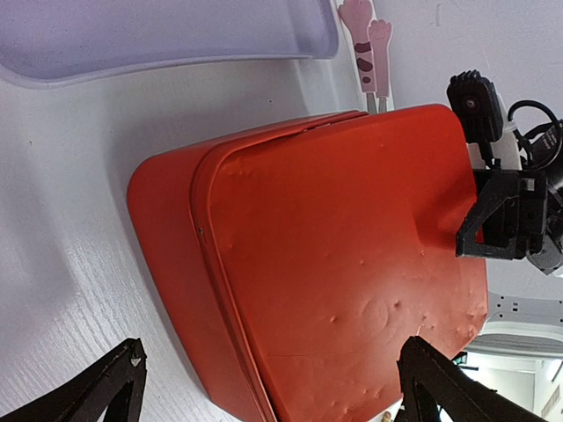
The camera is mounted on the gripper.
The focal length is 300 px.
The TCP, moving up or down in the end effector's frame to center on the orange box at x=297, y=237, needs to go 2.4 cm up.
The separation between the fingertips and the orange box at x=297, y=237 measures 5.0 cm.
